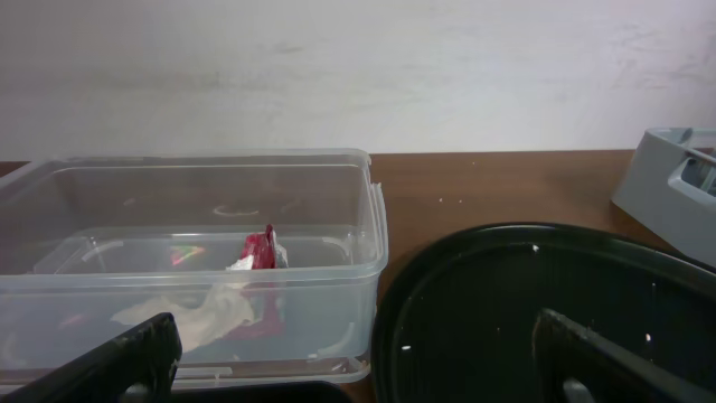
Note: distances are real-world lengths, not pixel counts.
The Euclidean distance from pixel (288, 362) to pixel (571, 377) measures 227 mm.
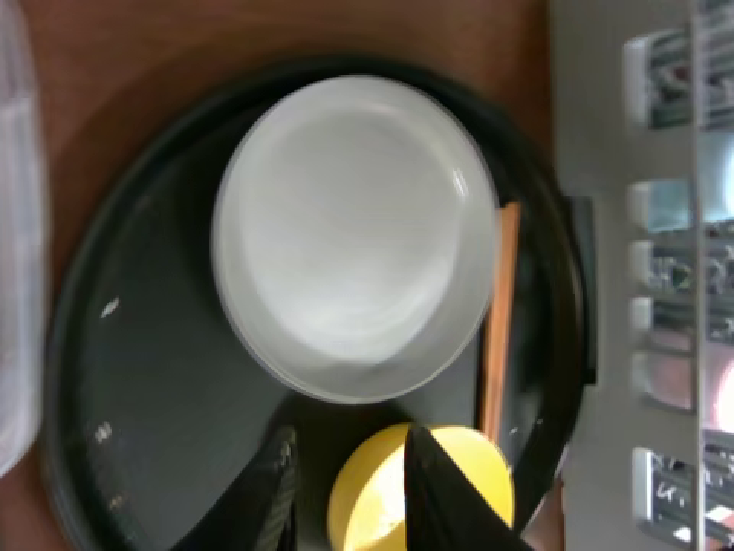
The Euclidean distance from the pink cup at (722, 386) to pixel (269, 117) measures 341 mm.
